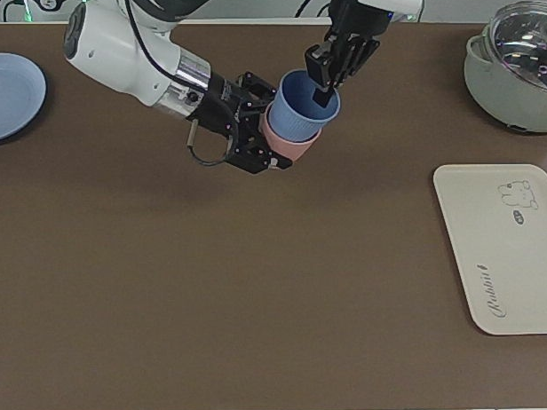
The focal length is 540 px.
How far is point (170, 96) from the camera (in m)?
0.677
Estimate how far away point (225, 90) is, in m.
0.711
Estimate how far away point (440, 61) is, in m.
1.185
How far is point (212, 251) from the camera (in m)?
0.926
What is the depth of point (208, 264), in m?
0.913
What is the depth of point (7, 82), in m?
1.123
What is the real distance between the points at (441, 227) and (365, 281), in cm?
17.7
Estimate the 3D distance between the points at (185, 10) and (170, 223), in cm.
42.8
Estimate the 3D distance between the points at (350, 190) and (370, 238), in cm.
9.7
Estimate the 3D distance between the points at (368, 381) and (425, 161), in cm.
42.1
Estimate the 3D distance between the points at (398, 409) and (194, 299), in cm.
34.0
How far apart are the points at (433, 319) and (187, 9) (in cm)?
62.0
